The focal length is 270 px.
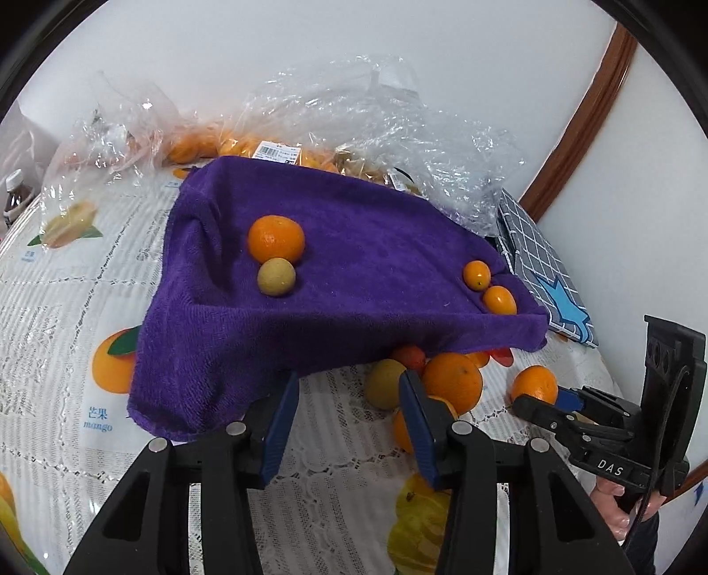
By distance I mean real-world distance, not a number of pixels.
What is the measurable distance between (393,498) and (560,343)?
340 millimetres

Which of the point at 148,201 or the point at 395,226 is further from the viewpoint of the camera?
the point at 395,226

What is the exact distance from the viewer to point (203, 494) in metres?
0.048

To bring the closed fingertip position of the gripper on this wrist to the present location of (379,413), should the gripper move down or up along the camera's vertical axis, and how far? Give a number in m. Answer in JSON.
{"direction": "down", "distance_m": 0.026}

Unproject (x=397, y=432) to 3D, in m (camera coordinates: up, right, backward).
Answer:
(-0.067, 0.025, -0.132)

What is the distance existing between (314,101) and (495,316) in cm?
37.3

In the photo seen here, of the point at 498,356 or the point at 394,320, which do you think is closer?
the point at 394,320

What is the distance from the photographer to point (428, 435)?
75mm

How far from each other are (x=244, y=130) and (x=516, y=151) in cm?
38.4

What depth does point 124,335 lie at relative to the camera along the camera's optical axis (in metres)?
0.110

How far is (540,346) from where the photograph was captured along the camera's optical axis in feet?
0.858

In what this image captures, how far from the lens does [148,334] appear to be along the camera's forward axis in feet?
0.350

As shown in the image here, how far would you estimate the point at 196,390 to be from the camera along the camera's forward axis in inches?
3.84

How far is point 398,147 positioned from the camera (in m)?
0.344

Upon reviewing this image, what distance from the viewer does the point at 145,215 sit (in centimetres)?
17.8

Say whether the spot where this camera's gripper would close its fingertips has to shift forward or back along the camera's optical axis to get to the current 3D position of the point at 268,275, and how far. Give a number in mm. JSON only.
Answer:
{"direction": "forward", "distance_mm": 26}

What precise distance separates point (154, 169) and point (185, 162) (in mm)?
68

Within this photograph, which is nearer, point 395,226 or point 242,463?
point 242,463

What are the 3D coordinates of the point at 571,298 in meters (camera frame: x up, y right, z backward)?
(0.017, 0.421, -0.389)

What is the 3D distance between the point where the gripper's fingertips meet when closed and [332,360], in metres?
0.021

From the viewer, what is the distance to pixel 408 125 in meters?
0.339

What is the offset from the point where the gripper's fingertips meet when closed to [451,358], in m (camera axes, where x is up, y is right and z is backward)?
(0.003, 0.062, -0.025)

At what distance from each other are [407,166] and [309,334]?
31.4cm

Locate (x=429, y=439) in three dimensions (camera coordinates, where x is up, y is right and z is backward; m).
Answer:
(-0.040, 0.024, -0.073)

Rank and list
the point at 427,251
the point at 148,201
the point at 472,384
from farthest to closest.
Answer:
1. the point at 427,251
2. the point at 148,201
3. the point at 472,384

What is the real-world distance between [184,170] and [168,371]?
0.856 feet

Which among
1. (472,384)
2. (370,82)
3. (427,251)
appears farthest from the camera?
(370,82)
